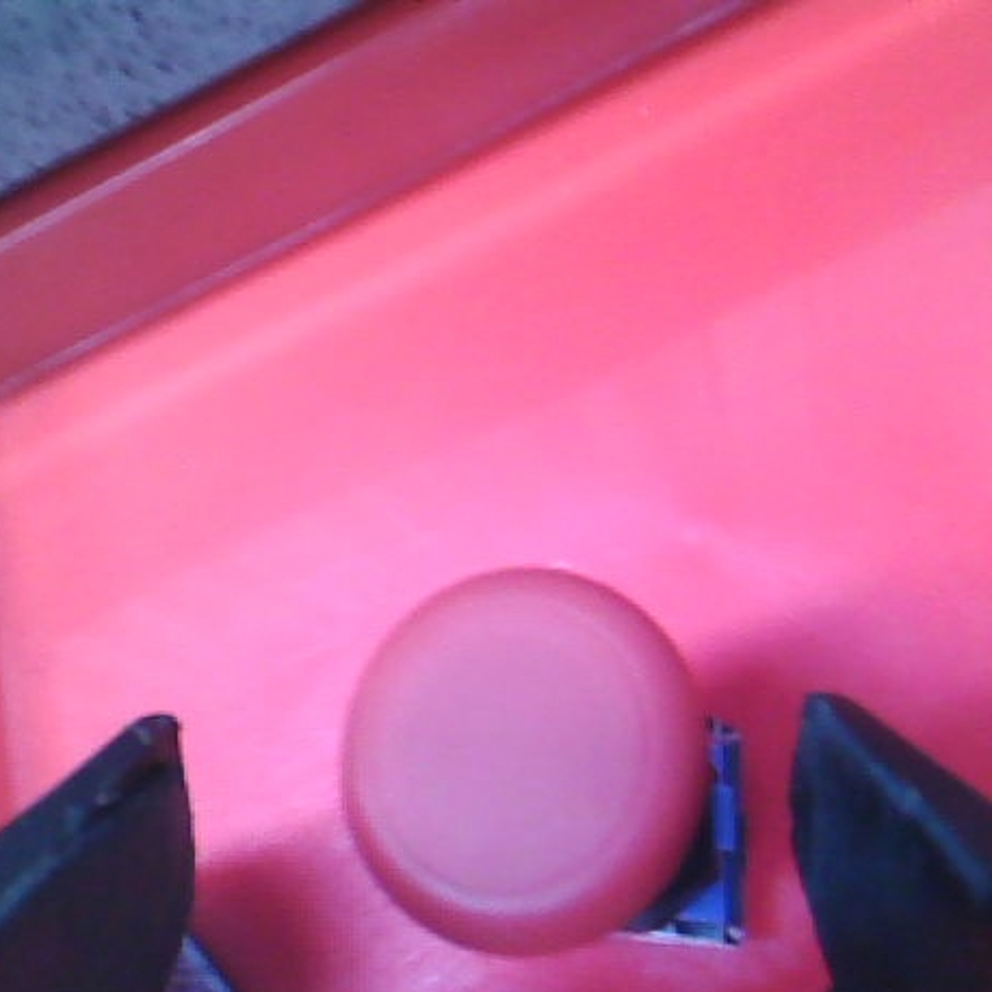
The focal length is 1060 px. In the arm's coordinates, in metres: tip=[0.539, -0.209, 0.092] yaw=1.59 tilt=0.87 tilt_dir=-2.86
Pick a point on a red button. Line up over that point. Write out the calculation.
Red button: pixel (525, 741)
Where the gripper would land: (509, 787)
Gap right in the image ≈ 0.005 m
Gap up in the image ≈ 0.003 m
Image right, in the arm's axes = (cos(yaw), sin(yaw)) = (cos(1.59), sin(1.59)) = (-0.019, 1.000)
Image up, in the arm's axes = (-sin(yaw), cos(yaw)) = (-1.000, -0.019)
Move = gap right · image right + gap up · image up = 0.005 · (-0.019, 1.000) + 0.003 · (-1.000, -0.019) = (-0.003, 0.005) m
Goal = tip + move = (0.539, -0.209) + (-0.003, 0.005) = (0.536, -0.204) m
Distance to move = √((-0.003)² + 0.005²) = 0.006 m
Lined up to begin with (within 0.02 m)? 0.006 < 0.02, so yes
